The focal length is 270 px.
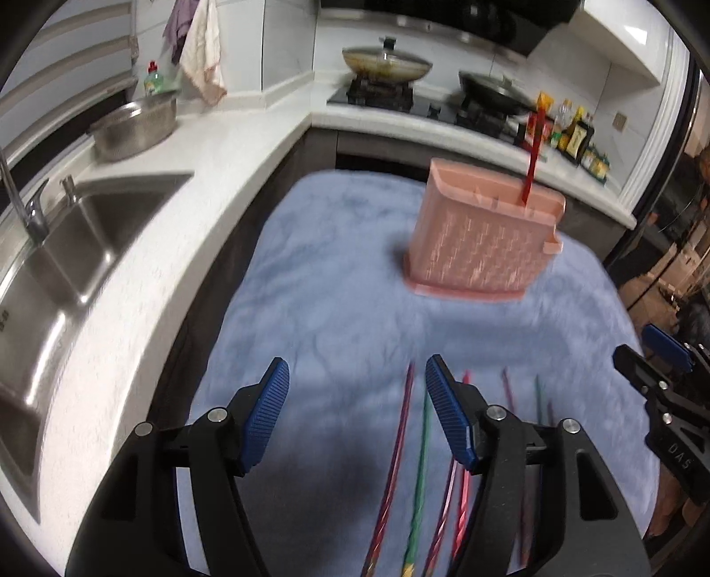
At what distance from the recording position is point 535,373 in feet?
0.88

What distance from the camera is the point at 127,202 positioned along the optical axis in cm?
32.9

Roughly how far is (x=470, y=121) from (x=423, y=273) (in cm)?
80.3

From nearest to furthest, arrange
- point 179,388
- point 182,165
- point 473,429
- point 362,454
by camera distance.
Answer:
point 473,429, point 362,454, point 179,388, point 182,165

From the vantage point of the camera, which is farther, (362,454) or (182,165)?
(182,165)

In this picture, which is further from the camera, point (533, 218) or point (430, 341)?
point (430, 341)

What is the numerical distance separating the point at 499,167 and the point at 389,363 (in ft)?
2.38

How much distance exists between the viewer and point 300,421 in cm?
22.0

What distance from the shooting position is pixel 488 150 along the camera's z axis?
25.12 inches

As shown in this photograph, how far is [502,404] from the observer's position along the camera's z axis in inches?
9.61

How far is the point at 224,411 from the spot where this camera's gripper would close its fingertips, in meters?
0.07

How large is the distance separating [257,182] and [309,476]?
1.359 ft

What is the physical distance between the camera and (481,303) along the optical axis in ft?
1.09

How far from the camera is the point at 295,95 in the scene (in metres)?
0.74

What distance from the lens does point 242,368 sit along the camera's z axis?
25.0cm

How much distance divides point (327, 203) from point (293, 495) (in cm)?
41.1

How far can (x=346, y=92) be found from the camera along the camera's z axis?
75.6 centimetres

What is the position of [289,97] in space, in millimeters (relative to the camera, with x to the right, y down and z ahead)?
(-215, -625, 719)

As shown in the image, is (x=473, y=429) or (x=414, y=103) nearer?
(x=473, y=429)

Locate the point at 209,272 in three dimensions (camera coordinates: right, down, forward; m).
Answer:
(-0.196, -0.021, 0.329)

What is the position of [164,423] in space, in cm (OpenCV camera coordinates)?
(-20.3, 14.4, 21.0)

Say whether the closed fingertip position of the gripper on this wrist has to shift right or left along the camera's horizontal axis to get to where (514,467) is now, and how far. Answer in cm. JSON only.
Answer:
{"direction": "right", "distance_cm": 4.0}

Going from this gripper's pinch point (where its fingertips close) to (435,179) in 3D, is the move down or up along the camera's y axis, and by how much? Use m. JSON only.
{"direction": "up", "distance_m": 0.138}

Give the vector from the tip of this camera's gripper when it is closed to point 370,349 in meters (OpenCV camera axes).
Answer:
(0.016, 0.028, 0.145)

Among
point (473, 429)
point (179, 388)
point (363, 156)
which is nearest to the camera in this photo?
point (473, 429)

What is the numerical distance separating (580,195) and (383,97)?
2.508 feet

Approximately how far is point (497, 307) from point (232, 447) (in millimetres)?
351
